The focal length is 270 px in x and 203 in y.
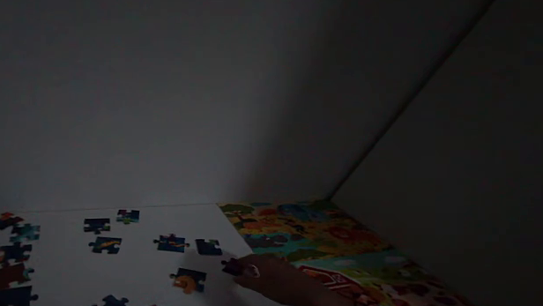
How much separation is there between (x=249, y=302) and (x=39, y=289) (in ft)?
0.986

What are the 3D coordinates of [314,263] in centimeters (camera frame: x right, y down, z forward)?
(8.5, 26.3, 50.4)

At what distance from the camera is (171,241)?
0.436 metres

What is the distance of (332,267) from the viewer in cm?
50.7

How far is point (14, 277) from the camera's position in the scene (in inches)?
9.89

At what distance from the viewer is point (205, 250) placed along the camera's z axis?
17.27 inches

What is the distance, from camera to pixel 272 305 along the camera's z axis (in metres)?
0.359

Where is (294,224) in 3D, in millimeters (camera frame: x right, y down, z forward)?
(55, 205, 627)

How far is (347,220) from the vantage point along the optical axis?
731mm

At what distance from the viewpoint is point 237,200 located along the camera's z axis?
654mm

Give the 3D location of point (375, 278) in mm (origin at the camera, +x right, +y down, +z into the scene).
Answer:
(186, 294, 513)

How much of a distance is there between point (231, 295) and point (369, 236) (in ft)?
1.326

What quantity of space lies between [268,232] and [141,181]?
29.9cm

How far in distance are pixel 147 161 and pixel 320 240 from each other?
41.7 centimetres

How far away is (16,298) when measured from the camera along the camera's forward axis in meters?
0.224

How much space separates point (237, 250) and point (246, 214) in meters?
0.151

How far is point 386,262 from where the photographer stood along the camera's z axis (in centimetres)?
57.6
